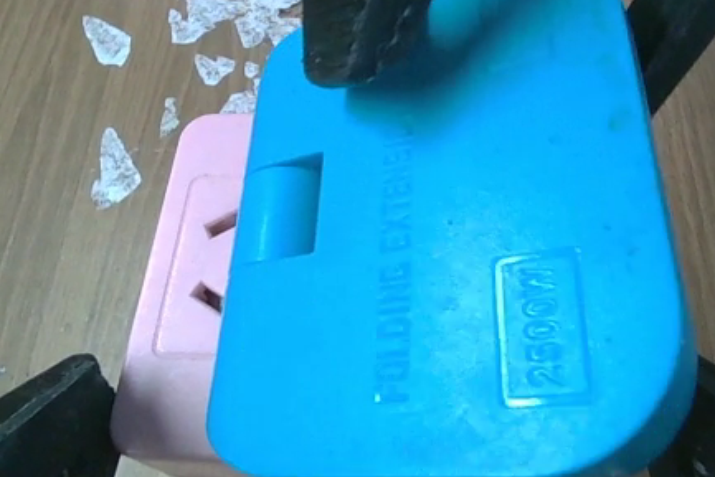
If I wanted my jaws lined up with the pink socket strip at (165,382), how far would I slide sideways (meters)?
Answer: 0.031 m to the left
